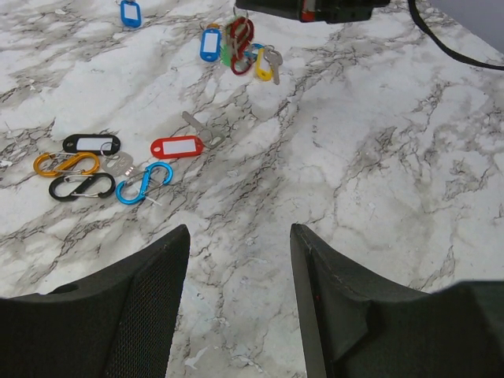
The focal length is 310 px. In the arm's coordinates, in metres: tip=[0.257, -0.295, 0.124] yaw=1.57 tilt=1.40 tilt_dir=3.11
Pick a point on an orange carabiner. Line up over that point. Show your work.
Orange carabiner: pixel (61, 168)
Spot straight below the gripper: (220, 285)
Gap right in the picture ≈ -0.140 m
Gap up in the picture ≈ 0.091 m
Picture right, in the arm's axes = (cos(yaw), sin(yaw)) = (cos(1.57), sin(1.57)) = (0.001, 1.000)
Picture up, in the arm's axes = (-sin(yaw), cos(yaw)) = (-1.000, 0.001)
Move = gap right × picture right + gap up × picture up = -0.140 × (0.001, 1.000) + 0.091 × (-1.000, 0.001) = (-0.091, -0.140) m
Goal = tip + move = (0.257, -0.295) + (-0.091, -0.140) = (0.166, -0.435) m
Length of the move = √((-0.091)² + (-0.140)²) = 0.167 m
Lined up to begin with (within 0.02 m)? 0.167 ≥ 0.02, so no
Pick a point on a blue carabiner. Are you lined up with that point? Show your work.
Blue carabiner: pixel (147, 172)
Spot straight below the gripper: (220, 285)
Gap right in the picture ≈ -0.069 m
Gap up in the picture ≈ 0.093 m
Picture right, in the arm's axes = (cos(yaw), sin(yaw)) = (cos(1.57), sin(1.57)) = (0.001, 1.000)
Picture up, in the arm's axes = (-sin(yaw), cos(yaw)) = (-1.000, 0.001)
Move = gap right × picture right + gap up × picture up = -0.069 × (0.001, 1.000) + 0.093 × (-1.000, 0.001) = (-0.093, -0.069) m
Goal = tip + move = (0.257, -0.295) + (-0.093, -0.069) = (0.164, -0.364) m
Length of the move = √((-0.093)² + (-0.069)²) = 0.116 m
Lined up (within 0.02 m)? 0.116 ≥ 0.02, so no
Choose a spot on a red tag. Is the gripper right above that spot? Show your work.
Red tag: pixel (174, 147)
Spot straight below the gripper: (220, 285)
Gap right in the picture ≈ -0.049 m
Gap up in the picture ≈ 0.125 m
Picture right, in the arm's axes = (cos(yaw), sin(yaw)) = (cos(1.57), sin(1.57)) = (0.001, 1.000)
Picture up, in the arm's axes = (-sin(yaw), cos(yaw)) = (-1.000, 0.001)
Move = gap right × picture right + gap up × picture up = -0.049 × (0.001, 1.000) + 0.125 × (-1.000, 0.001) = (-0.125, -0.049) m
Goal = tip + move = (0.257, -0.295) + (-0.125, -0.049) = (0.132, -0.344) m
Length of the move = √((-0.125)² + (-0.049)²) = 0.134 m
Lined up (within 0.02 m)? 0.134 ≥ 0.02, so no
